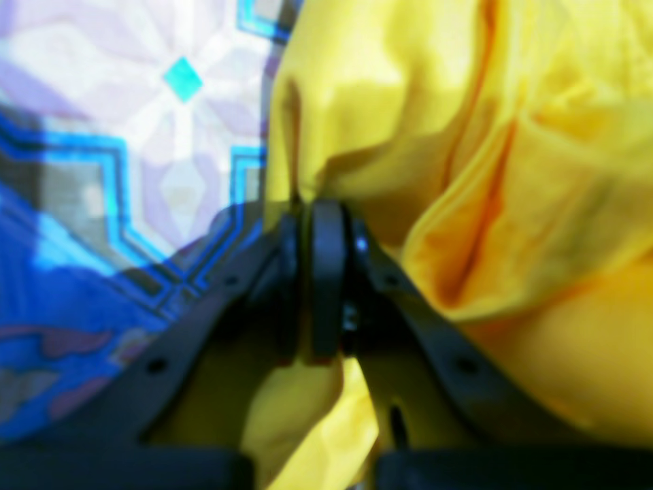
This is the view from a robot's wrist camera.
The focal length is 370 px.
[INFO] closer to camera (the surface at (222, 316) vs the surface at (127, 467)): surface at (127, 467)
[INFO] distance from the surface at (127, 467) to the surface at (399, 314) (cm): 5
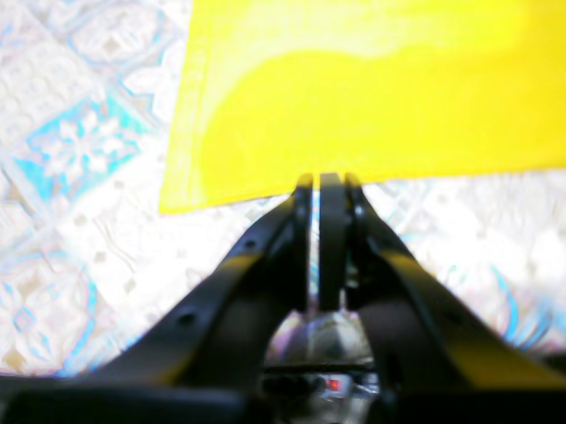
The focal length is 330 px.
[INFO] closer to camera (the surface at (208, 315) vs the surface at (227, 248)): surface at (208, 315)
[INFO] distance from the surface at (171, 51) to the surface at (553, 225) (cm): 32
